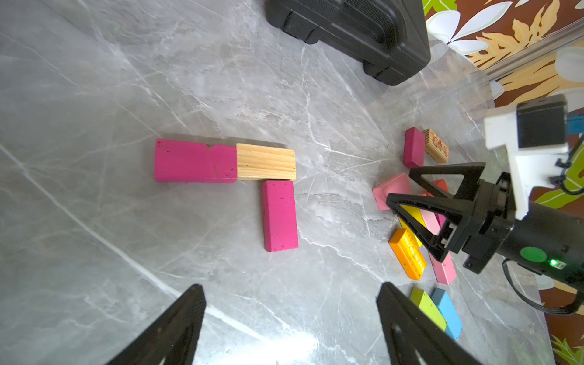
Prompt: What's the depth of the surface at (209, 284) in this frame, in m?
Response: 0.16m from the camera.

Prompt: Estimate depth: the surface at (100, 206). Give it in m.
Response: Estimated at 0.14m.

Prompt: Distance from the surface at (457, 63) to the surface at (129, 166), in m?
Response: 0.69m

